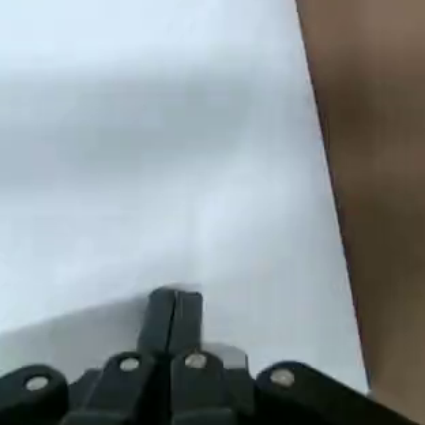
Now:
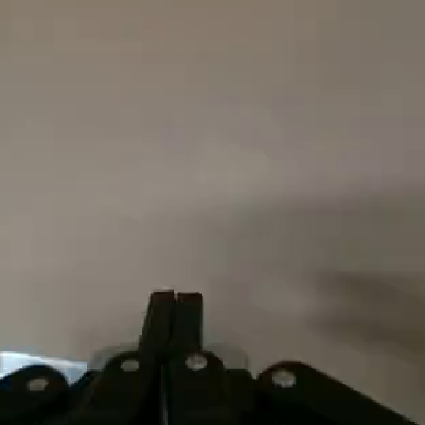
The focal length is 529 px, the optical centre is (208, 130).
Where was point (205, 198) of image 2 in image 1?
out of view
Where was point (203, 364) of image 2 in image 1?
on the gripper
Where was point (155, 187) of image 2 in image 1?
out of view
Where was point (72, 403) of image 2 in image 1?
on the gripper
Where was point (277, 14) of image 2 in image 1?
out of view
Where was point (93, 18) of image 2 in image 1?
out of view
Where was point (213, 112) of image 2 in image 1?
out of view
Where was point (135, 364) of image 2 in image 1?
on the gripper
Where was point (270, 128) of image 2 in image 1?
out of view
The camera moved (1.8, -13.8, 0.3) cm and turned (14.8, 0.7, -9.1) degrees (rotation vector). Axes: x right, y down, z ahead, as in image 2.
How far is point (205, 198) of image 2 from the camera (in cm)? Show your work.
Match in image 1: out of view, so can't triangulate
Depth by eye ≈ 22.0 cm
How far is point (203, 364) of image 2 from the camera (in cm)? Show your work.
Match in image 1: it moves with the camera, so can't triangulate
Depth by eye ≈ 10.6 cm
